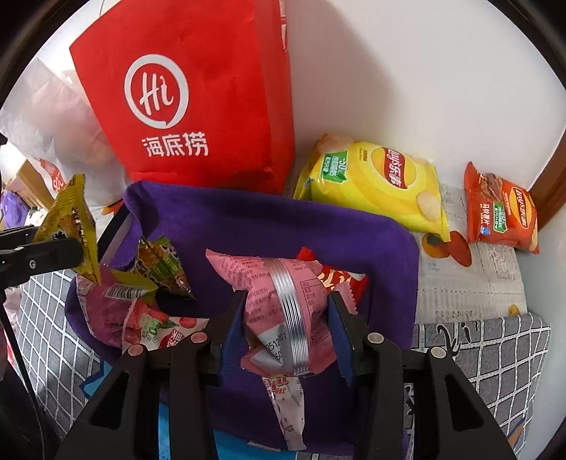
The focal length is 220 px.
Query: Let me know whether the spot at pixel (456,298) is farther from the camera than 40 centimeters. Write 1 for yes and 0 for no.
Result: 0
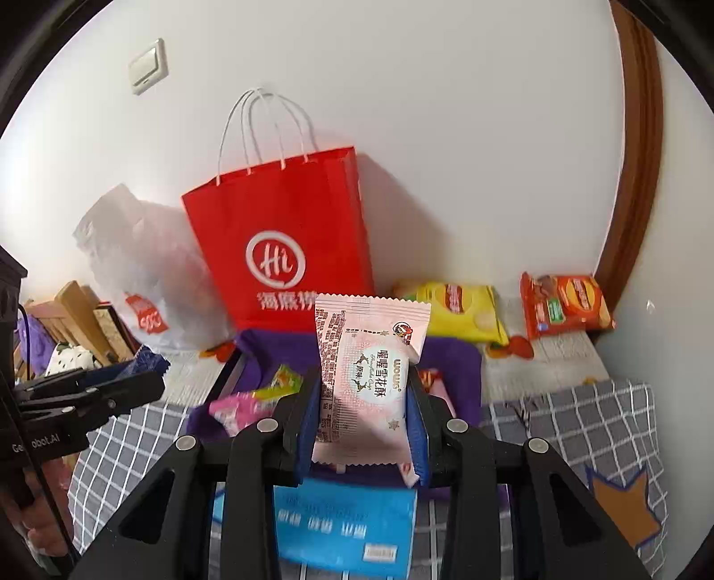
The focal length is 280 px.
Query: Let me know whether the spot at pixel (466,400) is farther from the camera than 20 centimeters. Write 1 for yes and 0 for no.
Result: 1
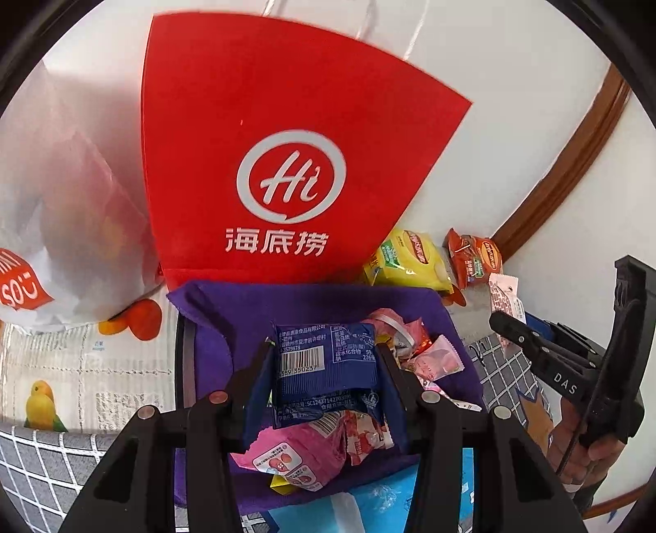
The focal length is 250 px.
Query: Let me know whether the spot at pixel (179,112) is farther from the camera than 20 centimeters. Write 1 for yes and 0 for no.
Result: 0
